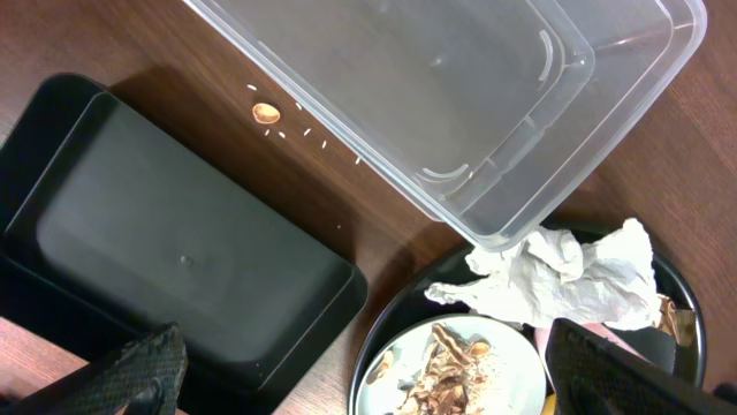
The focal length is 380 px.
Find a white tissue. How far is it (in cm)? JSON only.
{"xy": [556, 278], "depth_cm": 31.7}
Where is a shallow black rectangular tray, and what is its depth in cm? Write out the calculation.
Position in the image: (144, 247)
Opposite edges: (86, 357), (217, 172)
Size in pixels = √((217 − 86)² + (357 − 172)²) = 227 px
True size ≈ 17.9 cm
Depth = focal length × true size / size in pixels = 380 × 17.9 / 227 = 30.0 cm
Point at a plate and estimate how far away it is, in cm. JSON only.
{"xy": [518, 364], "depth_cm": 36.1}
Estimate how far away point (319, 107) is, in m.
0.292
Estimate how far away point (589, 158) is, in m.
0.231
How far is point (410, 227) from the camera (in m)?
0.333
